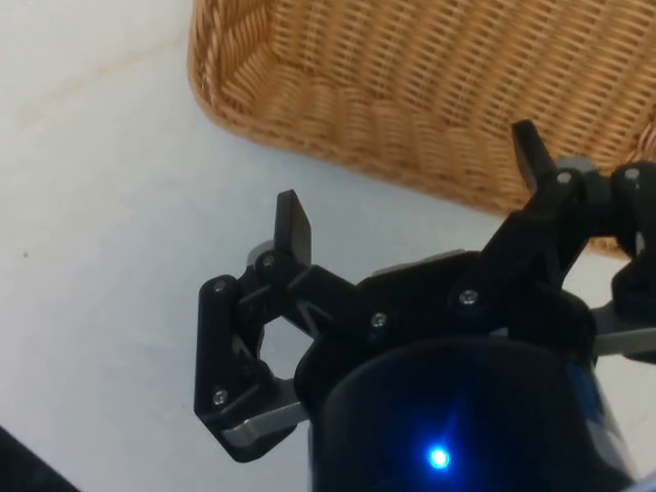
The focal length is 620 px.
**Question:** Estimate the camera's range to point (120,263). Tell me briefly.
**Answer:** Relative to the camera, point (120,263) sits at a depth of 0.478 m.

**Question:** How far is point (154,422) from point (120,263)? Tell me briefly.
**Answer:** The real-world distance between point (154,422) and point (120,263) is approximately 0.180 m.

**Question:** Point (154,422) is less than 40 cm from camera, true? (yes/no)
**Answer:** no

